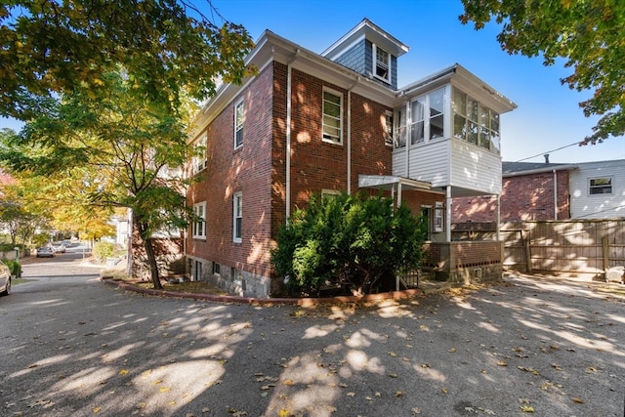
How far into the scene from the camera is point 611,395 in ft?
11.4

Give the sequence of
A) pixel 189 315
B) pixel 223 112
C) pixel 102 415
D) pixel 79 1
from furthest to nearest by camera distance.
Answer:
pixel 223 112 > pixel 189 315 > pixel 79 1 > pixel 102 415

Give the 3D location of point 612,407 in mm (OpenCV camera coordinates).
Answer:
(3253, 2158, 3230)

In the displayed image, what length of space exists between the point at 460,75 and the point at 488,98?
7.86ft

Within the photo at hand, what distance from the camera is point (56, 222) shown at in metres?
19.8

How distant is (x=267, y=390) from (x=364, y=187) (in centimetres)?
799

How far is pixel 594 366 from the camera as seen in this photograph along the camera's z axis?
13.8ft

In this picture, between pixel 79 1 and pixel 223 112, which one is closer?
pixel 79 1

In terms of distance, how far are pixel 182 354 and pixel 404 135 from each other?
10.2 m

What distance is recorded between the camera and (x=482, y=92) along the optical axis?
36.5ft

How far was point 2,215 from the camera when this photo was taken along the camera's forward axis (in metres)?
22.2

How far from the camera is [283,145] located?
8703mm

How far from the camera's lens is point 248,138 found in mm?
9953

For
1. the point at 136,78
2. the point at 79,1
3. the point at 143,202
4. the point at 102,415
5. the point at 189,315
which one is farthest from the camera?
the point at 143,202

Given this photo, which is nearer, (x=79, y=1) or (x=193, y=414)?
(x=193, y=414)

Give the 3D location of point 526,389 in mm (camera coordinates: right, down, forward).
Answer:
(2571, 2167, 3576)

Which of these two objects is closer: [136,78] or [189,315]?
[136,78]

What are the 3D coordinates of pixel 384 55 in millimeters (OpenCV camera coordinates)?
(3193, -6820, 13266)

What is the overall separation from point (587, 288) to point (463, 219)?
12171 millimetres

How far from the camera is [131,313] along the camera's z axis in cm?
692

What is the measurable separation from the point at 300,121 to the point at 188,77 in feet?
14.4

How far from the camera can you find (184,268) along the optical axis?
54.7 ft

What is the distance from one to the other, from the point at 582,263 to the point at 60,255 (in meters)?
52.2
